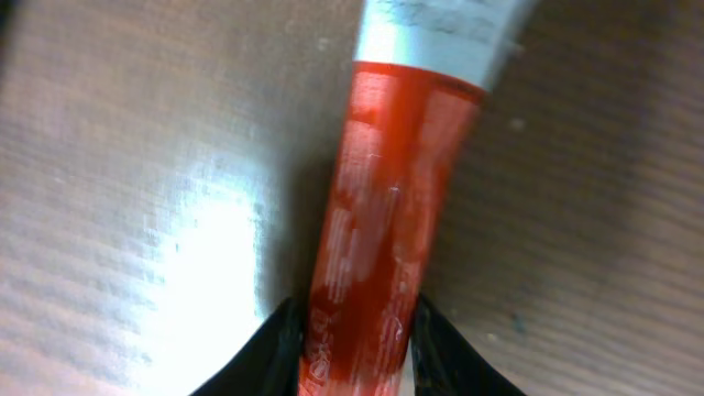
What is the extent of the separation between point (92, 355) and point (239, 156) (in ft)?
0.235

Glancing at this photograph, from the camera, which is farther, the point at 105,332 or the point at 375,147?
the point at 105,332

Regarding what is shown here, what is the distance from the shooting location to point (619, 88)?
0.280 ft

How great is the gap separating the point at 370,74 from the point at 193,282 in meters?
0.070

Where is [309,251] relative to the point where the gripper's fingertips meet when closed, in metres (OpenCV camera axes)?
(-0.010, -0.020, -0.001)

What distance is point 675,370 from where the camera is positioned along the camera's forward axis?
103 mm

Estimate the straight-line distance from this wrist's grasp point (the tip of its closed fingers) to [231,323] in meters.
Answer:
0.032

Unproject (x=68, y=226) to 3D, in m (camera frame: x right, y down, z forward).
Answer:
(-0.072, 0.008, 0.091)

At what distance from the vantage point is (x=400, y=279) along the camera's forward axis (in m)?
0.081

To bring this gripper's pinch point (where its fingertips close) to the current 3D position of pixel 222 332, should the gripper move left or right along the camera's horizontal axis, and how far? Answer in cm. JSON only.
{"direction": "left", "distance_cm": 3.5}

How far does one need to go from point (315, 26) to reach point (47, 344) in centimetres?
11.2

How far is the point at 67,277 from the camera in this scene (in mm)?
94

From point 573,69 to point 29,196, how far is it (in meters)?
0.138

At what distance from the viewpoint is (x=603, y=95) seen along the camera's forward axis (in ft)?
0.281

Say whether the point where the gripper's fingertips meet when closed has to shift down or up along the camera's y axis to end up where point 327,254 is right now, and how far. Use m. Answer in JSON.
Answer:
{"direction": "up", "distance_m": 0.021}

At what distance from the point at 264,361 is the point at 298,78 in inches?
2.39

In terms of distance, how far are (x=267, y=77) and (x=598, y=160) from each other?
0.277 ft

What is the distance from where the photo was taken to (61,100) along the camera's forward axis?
0.277 feet

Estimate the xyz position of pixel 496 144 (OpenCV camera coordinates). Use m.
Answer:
(0.037, -0.013, 0.088)

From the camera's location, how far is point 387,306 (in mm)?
81

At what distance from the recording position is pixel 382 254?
0.261 feet

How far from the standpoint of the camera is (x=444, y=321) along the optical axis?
0.075 metres

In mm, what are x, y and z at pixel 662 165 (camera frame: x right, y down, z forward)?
(80, -8, 90)
